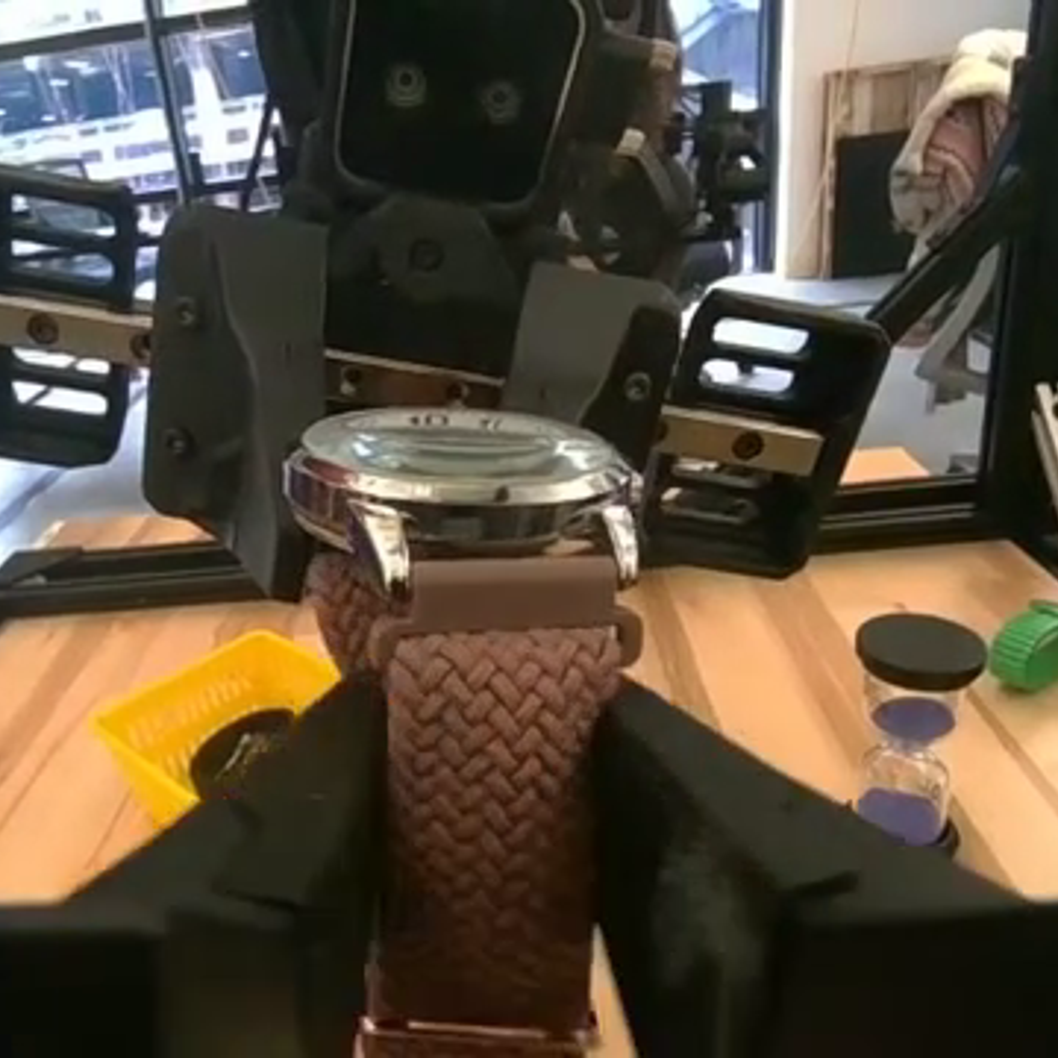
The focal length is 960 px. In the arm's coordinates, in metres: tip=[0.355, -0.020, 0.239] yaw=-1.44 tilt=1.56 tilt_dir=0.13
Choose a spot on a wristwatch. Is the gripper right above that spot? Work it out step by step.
Wristwatch: at (462, 504)
Spot straight below the gripper: (482, 703)
Error right in the picture ≈ 0.000 m
Error up in the picture ≈ -0.005 m (measured parallel to the ground, though from here the point appears above the landing spot)
Picture right, in the arm's axes = (cos(yaw), sin(yaw)) = (cos(-1.44), sin(-1.44)) = (0.130, -0.991)
Picture up, in the arm's axes = (-sin(yaw), cos(yaw)) = (0.991, 0.130)
Move = error right · picture right + error up · picture up = 0.000 · (0.130, -0.991) + (-0.005) · (0.991, 0.130) = (-0.005, -0.001) m
Goal = tip + move = (0.355, -0.020) + (-0.005, -0.001) = (0.350, -0.021) m
Length of the move = √((-0.005)² + (-0.001)²) = 0.005 m
Lined up (within 0.02 m)? 0.005 < 0.02, so yes
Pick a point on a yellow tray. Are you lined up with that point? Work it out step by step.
Yellow tray: at (260, 674)
Spot straight below the gripper: (482, 703)
Error right in the picture ≈ -0.113 m
Error up in the picture ≈ 0.379 m
Picture right, in the arm's axes = (cos(yaw), sin(yaw)) = (cos(-1.44), sin(-1.44)) = (0.130, -0.991)
Picture up, in the arm's axes = (-sin(yaw), cos(yaw)) = (0.991, 0.130)
Move = error right · picture right + error up · picture up = -0.113 · (0.130, -0.991) + 0.379 · (0.991, 0.130) = (0.361, 0.161) m
Goal = tip + move = (0.355, -0.020) + (0.361, 0.161) = (0.716, 0.141) m
Length of the move = √(0.361² + 0.161²) = 0.395 m
Lined up (within 0.02 m)? 0.395 ≥ 0.02, so no
